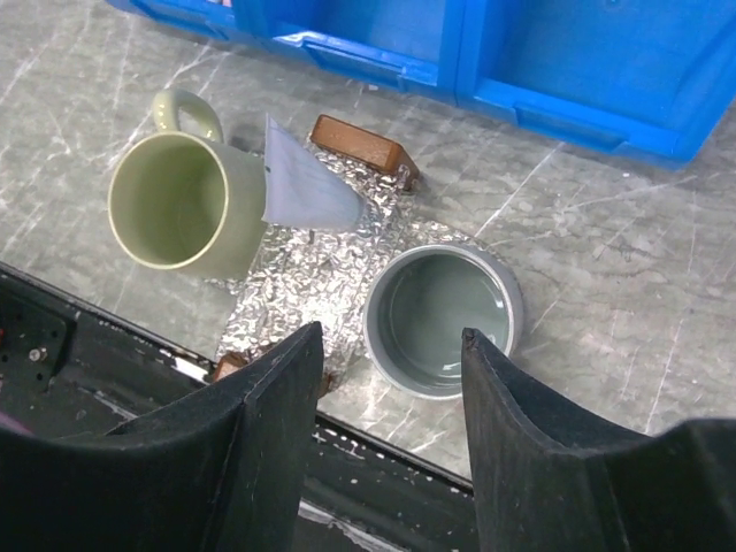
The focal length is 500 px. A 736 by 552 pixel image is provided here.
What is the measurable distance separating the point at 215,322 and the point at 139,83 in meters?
0.221

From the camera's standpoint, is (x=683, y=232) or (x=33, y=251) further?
(x=33, y=251)

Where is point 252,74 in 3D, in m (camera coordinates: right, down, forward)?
(-0.095, -0.168, 0.422)

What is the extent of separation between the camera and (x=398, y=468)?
38.2 centimetres

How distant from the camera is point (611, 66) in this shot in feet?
1.130

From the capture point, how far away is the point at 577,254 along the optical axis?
35.1 centimetres

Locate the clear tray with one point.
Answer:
(308, 276)

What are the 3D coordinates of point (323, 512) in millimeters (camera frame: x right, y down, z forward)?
(-34, 185, 395)

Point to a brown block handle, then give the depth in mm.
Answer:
(362, 144), 314 mm

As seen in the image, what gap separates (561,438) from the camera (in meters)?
0.066

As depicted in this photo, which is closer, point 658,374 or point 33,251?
point 658,374

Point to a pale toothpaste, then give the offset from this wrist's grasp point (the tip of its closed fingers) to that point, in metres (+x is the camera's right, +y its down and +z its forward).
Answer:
(303, 184), offset (-0.039, -0.064, 0.108)

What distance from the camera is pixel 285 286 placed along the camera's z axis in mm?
337

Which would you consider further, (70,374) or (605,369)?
(70,374)

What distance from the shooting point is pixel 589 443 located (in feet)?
0.208

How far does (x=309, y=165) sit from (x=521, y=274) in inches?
7.17

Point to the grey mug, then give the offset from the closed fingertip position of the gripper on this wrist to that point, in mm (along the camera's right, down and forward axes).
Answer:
(443, 316), offset (50, 12, 218)

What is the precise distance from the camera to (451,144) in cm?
37.7

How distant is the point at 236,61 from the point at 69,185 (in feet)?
0.626

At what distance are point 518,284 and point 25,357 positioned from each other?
0.431 metres

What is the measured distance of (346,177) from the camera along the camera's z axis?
327mm

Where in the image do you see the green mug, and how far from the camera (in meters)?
(170, 201), 0.400 meters
